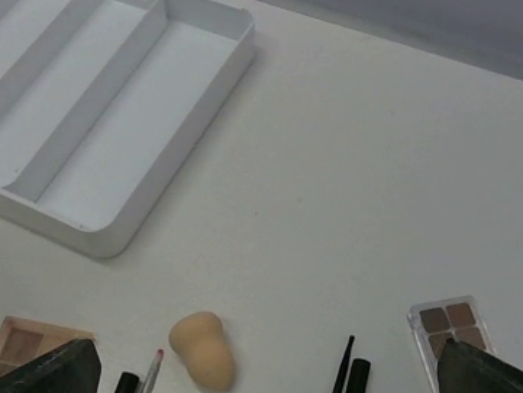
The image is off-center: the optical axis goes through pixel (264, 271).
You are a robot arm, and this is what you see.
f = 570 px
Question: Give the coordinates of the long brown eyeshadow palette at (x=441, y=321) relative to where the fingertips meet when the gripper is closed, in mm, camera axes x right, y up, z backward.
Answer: (131, -16, -274)

